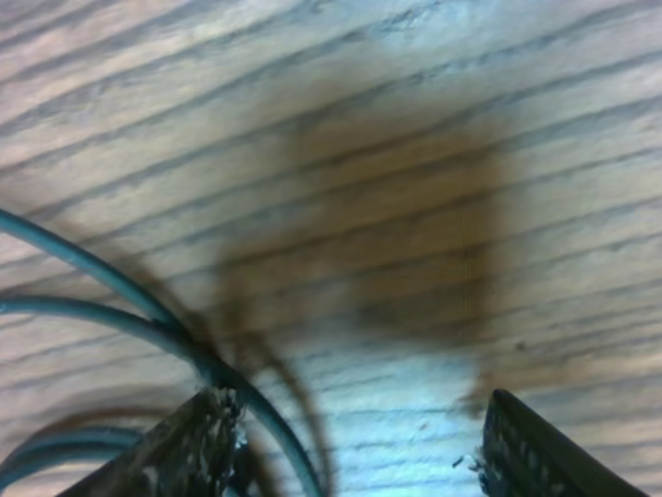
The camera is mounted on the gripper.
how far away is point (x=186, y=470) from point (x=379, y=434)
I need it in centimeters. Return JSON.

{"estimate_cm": 5.1}

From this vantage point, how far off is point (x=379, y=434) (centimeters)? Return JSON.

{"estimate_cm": 10.7}

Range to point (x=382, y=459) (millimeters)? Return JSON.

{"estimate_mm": 109}

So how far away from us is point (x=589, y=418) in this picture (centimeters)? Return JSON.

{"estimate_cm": 9.9}

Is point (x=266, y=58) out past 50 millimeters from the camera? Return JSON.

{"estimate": true}

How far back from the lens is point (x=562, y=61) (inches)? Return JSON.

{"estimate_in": 3.2}

